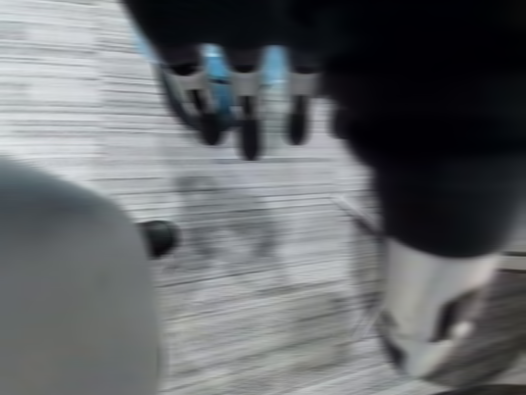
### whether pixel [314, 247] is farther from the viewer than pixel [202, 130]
yes

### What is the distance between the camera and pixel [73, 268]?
12.6cm

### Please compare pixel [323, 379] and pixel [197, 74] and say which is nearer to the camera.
pixel [197, 74]

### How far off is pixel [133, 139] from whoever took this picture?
57.1cm

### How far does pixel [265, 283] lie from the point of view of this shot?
61.1cm

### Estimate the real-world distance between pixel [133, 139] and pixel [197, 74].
49.6cm

